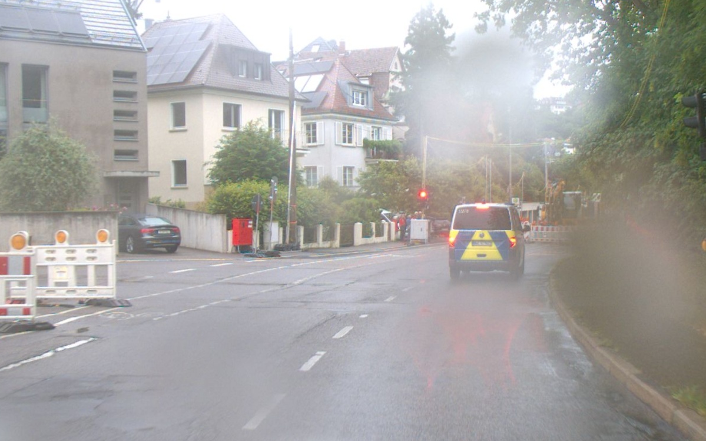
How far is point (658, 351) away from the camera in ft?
32.8

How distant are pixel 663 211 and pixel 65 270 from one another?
43.7 ft

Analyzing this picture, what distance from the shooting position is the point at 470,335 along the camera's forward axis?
1260cm

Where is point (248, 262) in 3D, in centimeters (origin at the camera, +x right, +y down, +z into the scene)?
(-345, 132, 3181)

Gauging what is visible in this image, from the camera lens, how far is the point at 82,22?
42.4 meters

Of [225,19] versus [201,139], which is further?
[225,19]

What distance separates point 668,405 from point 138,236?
30055 mm

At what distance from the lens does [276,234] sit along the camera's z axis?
39.3 meters

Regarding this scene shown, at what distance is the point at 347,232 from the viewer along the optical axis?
51.0 metres

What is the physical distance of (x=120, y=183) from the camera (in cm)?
4238

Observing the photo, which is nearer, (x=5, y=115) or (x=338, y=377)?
(x=338, y=377)

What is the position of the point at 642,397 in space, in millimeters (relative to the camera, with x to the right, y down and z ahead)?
(2529, 1472, 8210)

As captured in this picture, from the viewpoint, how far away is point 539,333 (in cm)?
1318

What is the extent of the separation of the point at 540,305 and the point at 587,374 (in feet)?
26.9

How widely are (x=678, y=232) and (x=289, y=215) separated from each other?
21.1 metres

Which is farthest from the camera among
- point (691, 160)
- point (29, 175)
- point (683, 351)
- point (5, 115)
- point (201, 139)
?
point (201, 139)

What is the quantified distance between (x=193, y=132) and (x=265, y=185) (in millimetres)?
13844

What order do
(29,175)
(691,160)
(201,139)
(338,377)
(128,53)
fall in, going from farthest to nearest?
(201,139) → (128,53) → (29,175) → (691,160) → (338,377)

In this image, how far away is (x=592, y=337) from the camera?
461 inches

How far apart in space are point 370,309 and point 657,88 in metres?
9.48

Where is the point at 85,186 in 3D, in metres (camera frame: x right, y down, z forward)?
(-10.18, -1.22, 36.77)

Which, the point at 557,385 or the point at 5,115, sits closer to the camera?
the point at 557,385

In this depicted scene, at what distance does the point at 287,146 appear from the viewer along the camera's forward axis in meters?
49.2
